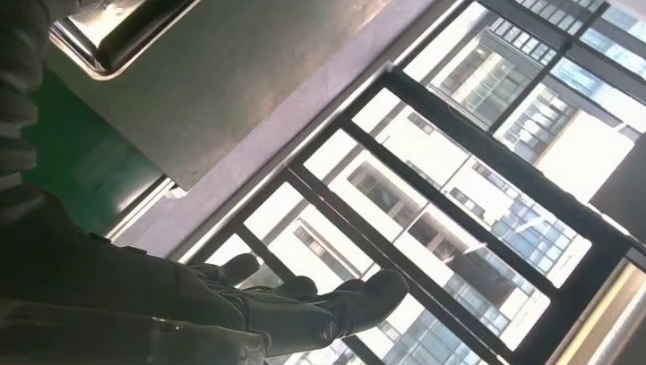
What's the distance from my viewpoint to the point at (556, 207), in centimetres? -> Roughly 270 centimetres
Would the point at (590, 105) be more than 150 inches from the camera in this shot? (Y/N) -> N
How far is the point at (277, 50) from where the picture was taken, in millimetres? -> Roughly 640 millimetres
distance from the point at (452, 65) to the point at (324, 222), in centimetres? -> Roughly 162 centimetres
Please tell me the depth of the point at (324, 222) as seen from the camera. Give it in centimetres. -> Roughly 280 centimetres
